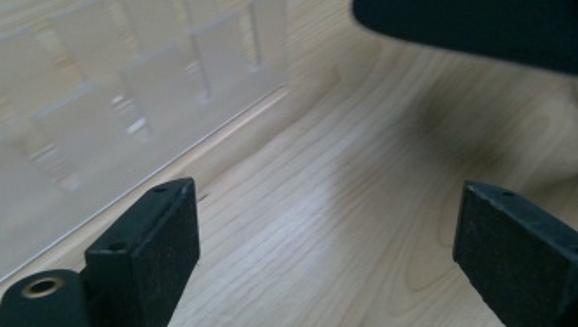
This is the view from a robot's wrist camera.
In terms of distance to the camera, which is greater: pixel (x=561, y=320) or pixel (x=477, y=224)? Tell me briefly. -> Pixel (x=477, y=224), I'd say.
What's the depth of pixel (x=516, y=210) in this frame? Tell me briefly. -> Looks like 8.9 centimeters.
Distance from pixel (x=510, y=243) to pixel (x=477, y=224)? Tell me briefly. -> approx 1.8 centimeters
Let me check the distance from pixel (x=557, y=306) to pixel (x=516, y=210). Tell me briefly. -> About 2.4 centimeters apart.
